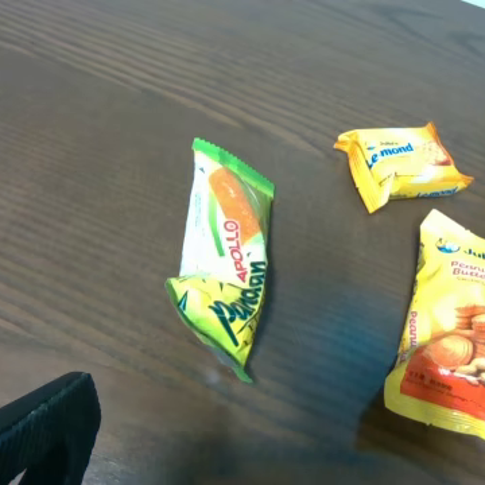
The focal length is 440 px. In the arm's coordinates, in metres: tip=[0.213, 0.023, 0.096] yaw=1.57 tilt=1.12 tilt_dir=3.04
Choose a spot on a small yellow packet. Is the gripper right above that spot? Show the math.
Small yellow packet: at (216, 290)
Spot straight below the gripper: (238, 479)
Error right in the picture: about -0.019 m
Error up in the picture: about 0.071 m
Picture right, in the arm's axes = (cos(yaw), sin(yaw)) = (cos(1.57), sin(1.57)) = (0.001, 1.000)
Picture up, in the arm's axes = (-sin(yaw), cos(yaw)) = (-1.000, 0.001)
Move = error right * picture right + error up * picture up = -0.019 * (0.001, 1.000) + 0.071 * (-1.000, 0.001) = (-0.071, -0.019) m
Target = tip + move = (0.213, 0.023) + (-0.071, -0.019) = (0.142, 0.004) m
Distance to move = sqrt((-0.071)^2 + (-0.019)^2) = 0.073 m
Lined up (within 0.02 m)? 0.073 >= 0.02, so no
